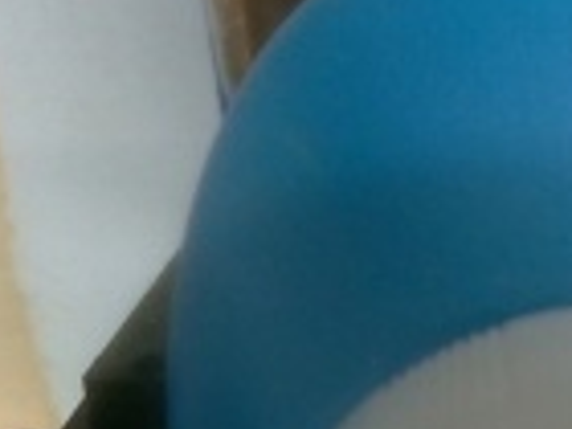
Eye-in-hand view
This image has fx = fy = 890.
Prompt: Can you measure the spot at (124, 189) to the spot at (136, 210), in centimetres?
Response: 0.9cm

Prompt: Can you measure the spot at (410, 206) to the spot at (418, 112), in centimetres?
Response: 0.9cm

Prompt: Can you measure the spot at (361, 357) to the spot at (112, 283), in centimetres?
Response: 29.4cm

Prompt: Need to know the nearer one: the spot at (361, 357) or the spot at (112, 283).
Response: The spot at (361, 357)

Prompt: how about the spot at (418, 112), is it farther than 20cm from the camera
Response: No

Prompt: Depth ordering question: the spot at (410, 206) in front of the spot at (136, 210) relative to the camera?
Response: Yes

